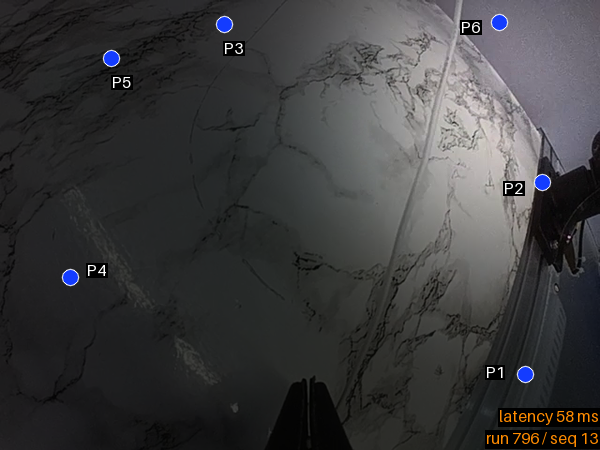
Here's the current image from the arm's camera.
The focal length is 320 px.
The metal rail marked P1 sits 0.192 m from the camera.
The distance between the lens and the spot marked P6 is 0.382 m.
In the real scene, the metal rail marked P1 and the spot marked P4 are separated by 0.292 m, point to point.
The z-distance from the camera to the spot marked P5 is 0.118 m.
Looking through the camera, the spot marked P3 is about 0.157 m away.
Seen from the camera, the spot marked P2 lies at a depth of 0.316 m.
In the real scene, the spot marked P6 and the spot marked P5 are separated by 0.563 m, point to point.
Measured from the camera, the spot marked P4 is 0.088 m away.
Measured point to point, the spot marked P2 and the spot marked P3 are 0.383 m apart.
